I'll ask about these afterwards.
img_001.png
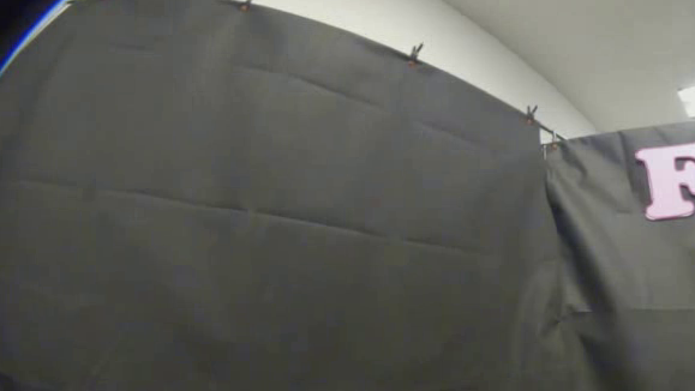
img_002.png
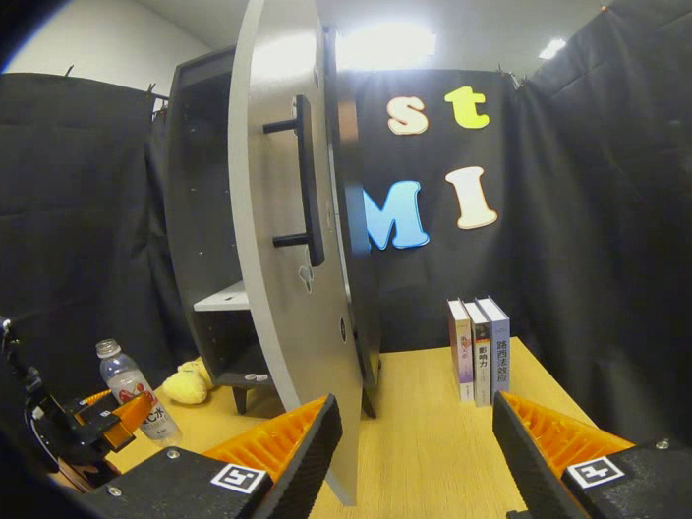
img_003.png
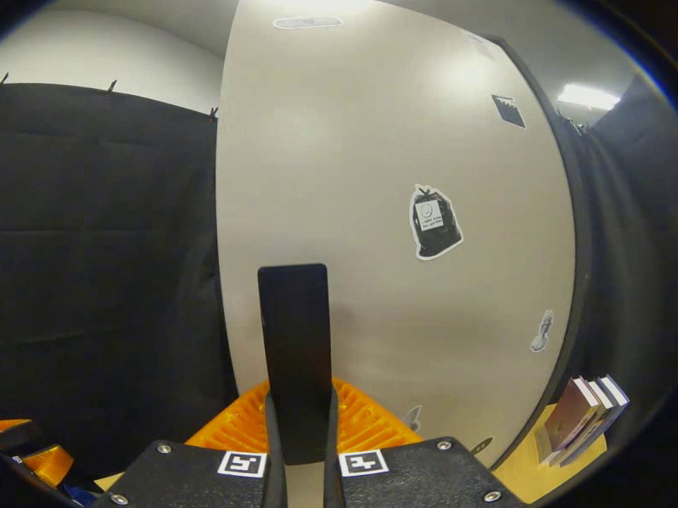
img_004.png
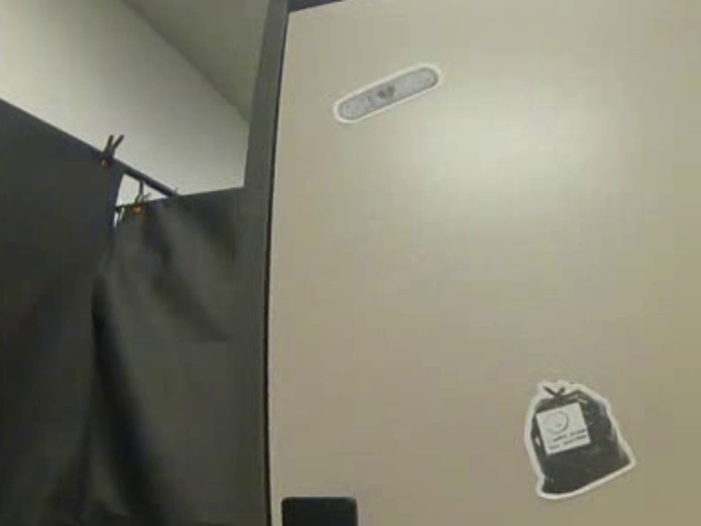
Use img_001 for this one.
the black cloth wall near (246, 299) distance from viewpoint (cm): 66.9
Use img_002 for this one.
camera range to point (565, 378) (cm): 85.1
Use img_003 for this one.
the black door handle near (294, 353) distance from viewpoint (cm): 11.4
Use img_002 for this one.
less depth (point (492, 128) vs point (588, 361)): point (588, 361)
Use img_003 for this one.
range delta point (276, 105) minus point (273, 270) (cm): 5.5
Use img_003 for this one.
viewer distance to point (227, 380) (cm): 109.4
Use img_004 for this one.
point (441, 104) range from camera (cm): 30.5
